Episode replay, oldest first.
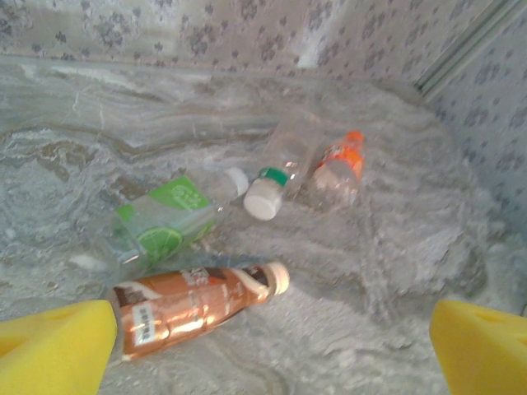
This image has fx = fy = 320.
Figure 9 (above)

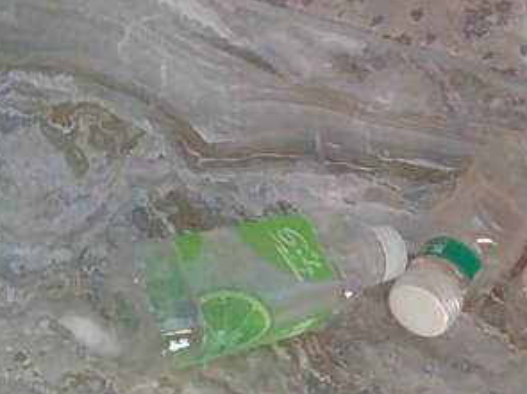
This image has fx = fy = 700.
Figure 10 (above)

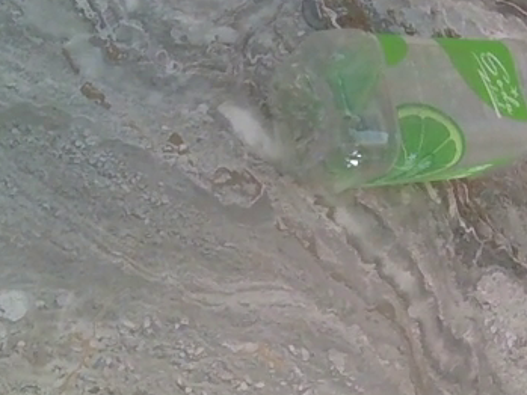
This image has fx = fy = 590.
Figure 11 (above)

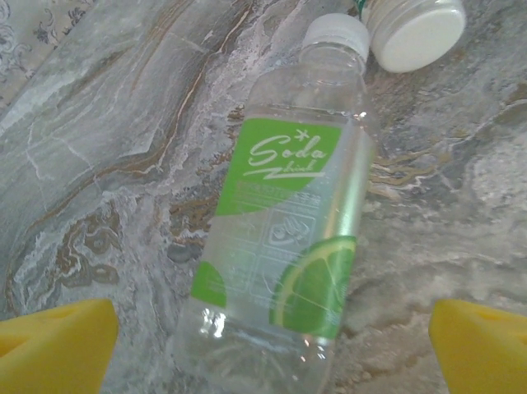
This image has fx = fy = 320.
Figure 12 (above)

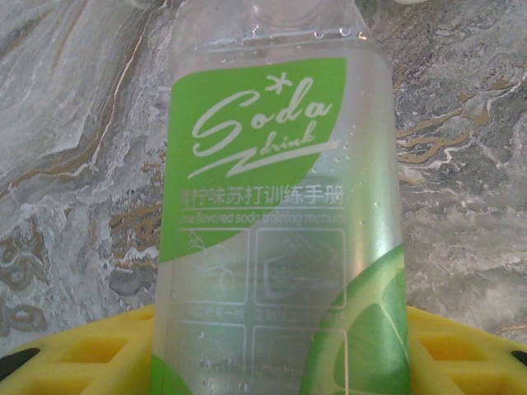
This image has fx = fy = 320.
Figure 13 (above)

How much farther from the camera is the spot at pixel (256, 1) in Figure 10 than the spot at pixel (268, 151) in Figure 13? 18.0 in.
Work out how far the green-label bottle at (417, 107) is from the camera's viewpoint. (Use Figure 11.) 8.7 in.
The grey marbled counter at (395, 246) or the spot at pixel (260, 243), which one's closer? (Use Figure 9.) The spot at pixel (260, 243).
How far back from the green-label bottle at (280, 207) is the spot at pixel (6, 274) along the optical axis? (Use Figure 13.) 3.1 in.
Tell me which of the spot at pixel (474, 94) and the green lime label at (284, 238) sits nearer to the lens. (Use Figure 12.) The green lime label at (284, 238).
